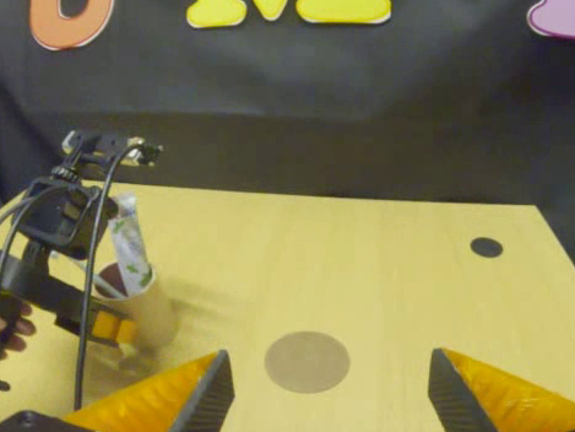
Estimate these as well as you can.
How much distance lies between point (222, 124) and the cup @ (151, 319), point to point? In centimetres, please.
About 41.3 cm.
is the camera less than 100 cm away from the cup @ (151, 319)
Yep
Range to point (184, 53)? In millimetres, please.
637 mm or so.
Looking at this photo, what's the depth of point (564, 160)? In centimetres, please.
About 55.9 cm.
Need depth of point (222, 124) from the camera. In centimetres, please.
67.8 cm, roughly.
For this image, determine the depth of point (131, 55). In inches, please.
That's 25.6 in.
